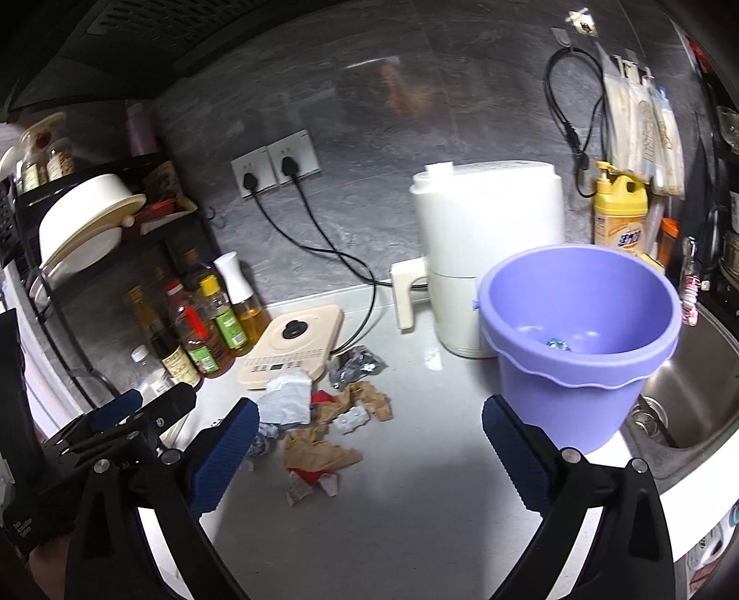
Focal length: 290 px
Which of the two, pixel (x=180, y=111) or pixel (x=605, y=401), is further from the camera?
Pixel (x=180, y=111).
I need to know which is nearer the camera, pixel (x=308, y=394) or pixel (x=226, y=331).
Pixel (x=308, y=394).
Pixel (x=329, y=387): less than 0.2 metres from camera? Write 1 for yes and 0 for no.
0
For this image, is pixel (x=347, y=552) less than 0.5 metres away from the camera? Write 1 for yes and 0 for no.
1
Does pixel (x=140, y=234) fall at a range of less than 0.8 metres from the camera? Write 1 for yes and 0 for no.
1
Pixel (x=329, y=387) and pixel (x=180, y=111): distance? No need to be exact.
Approximately 0.67 metres.
